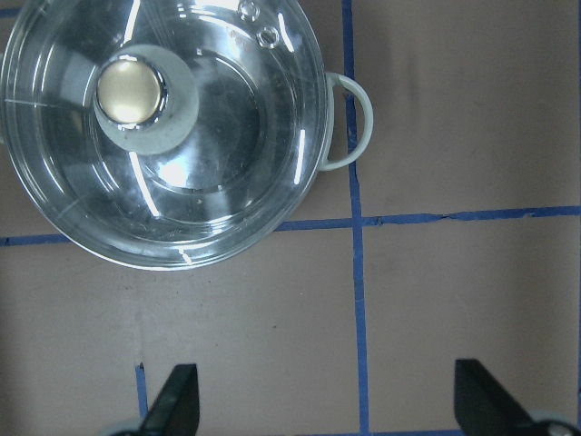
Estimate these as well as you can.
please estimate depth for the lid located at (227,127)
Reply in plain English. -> From the lens, the lid located at (227,127) is about 39.0 cm away.
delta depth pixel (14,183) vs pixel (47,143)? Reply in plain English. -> How much farther pixel (14,183) is than pixel (47,143) from the camera: 12.7 cm.
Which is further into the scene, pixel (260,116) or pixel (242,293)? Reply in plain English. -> When pixel (260,116) and pixel (242,293) are compared by camera distance, the farther is pixel (242,293).
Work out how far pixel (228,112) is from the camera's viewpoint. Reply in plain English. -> Pixel (228,112) appears at a camera distance of 38.7 cm.
